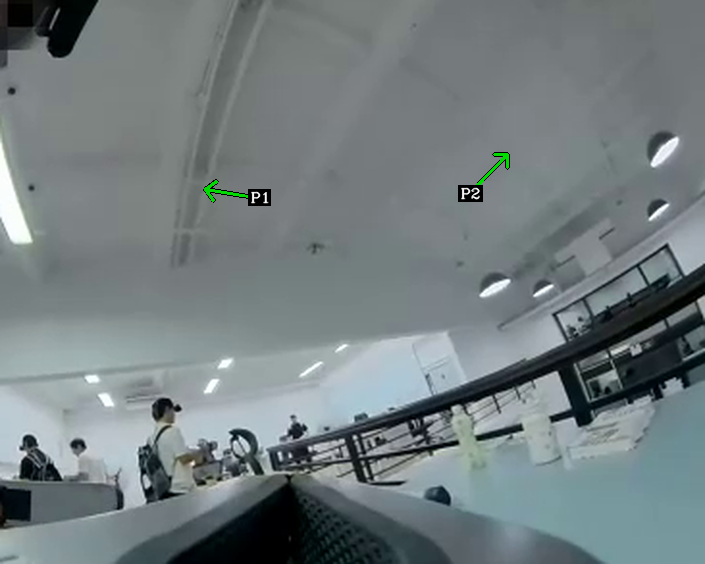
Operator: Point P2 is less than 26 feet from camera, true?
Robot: Yes
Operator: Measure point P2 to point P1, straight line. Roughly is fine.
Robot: 13 feet
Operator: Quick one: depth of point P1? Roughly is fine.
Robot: 9 feet
